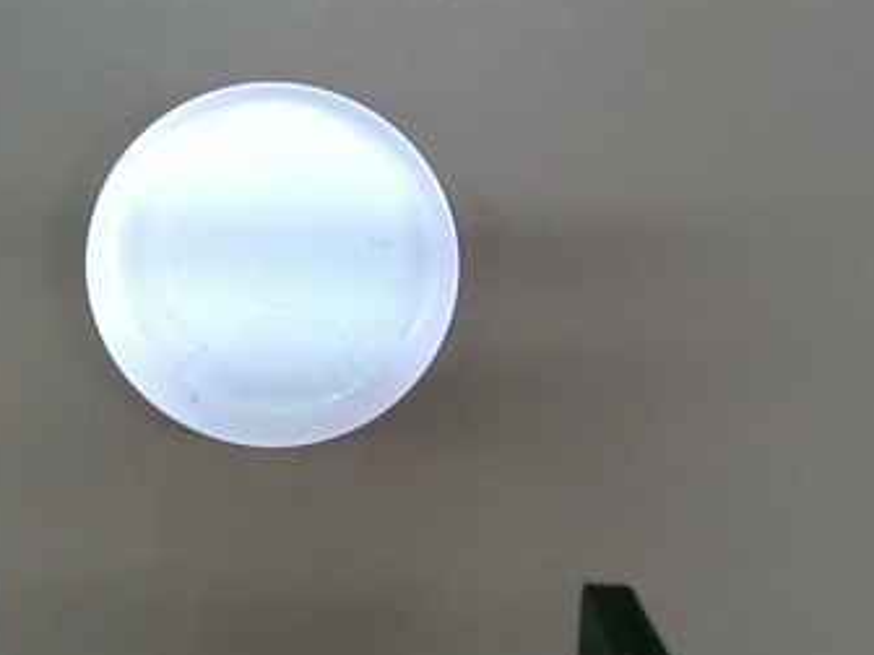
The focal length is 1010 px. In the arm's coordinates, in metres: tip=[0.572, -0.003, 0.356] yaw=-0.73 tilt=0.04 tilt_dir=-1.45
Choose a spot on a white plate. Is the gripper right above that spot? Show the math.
White plate: at (269, 235)
Going straight down, the gripper lands at: (312, 261)
Gap right in the picture ≈ -0.021 m
Gap up in the picture ≈ 0.013 m
Picture right, in the arm's axes = (cos(yaw), sin(yaw)) = (cos(-0.73), sin(-0.73)) = (0.745, -0.667)
Picture up, in the arm's axes = (-sin(yaw), cos(yaw)) = (0.667, 0.745)
Move = gap right * picture right + gap up * picture up = -0.021 * (0.745, -0.667) + 0.013 * (0.667, 0.745) = (-0.007, 0.024) m
Goal = tip + move = (0.572, -0.003) + (-0.007, 0.024) = (0.565, 0.021) m
Distance to move = sqrt((-0.007)^2 + 0.024^2) = 0.025 m
Lined up (within 0.02 m)? 0.025 >= 0.02, so no
